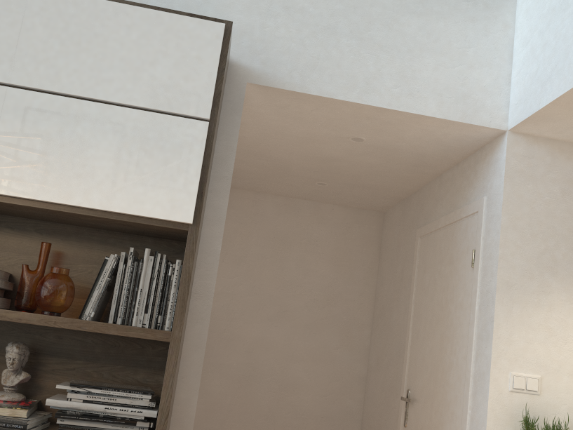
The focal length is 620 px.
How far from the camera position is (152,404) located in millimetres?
2176

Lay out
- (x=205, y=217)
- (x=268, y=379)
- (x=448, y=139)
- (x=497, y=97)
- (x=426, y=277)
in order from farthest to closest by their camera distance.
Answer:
(x=268, y=379) → (x=426, y=277) → (x=448, y=139) → (x=497, y=97) → (x=205, y=217)

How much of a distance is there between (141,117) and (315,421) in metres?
2.92

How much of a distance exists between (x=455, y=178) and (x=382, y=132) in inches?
23.1

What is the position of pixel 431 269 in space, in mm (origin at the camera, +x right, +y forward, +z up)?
(826, 3510, -307)

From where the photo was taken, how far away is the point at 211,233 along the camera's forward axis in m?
2.56

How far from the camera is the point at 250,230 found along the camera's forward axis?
461 cm

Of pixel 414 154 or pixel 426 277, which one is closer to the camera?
pixel 414 154

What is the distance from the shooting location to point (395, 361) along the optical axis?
391 centimetres

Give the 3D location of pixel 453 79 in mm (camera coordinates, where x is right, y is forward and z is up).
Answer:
(762, 2831, 617)

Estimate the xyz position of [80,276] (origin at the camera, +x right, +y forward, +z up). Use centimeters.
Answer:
(-81, 245, -24)

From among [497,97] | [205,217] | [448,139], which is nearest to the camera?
[205,217]

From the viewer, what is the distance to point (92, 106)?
224 cm

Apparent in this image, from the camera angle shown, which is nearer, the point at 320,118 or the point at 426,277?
the point at 320,118

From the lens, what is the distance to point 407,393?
3.55 metres

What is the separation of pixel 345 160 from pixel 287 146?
1.17 feet

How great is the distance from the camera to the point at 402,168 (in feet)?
11.8

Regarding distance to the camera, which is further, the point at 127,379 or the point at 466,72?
the point at 466,72

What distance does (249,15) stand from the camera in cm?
276

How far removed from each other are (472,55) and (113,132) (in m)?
1.66

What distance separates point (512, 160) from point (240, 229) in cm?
229

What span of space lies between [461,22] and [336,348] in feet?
8.29

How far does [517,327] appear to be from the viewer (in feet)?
8.71
